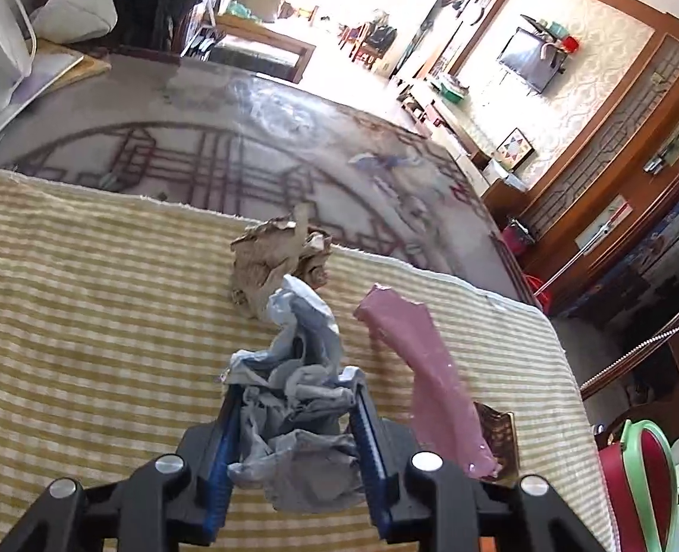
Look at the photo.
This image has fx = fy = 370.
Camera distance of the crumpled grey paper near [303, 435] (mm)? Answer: 91
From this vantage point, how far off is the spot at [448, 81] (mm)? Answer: 3345
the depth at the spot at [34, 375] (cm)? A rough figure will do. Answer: 14
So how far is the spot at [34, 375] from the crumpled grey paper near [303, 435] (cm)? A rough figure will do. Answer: 16
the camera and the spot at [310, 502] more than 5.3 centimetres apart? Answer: Yes
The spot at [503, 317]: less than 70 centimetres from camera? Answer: Yes
